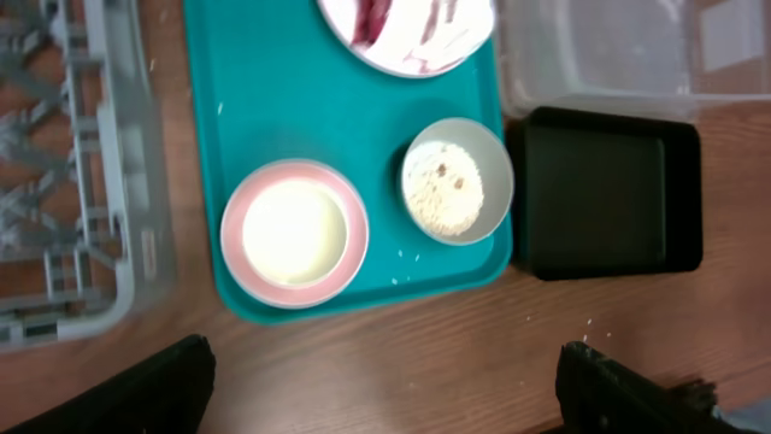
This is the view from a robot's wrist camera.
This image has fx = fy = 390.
Estimate the left/right move needed to align the gripper with the bowl at (295,223). 3.2 inches to the left
Estimate how far from the lens the bowl at (295,223) is. 13.7 inches
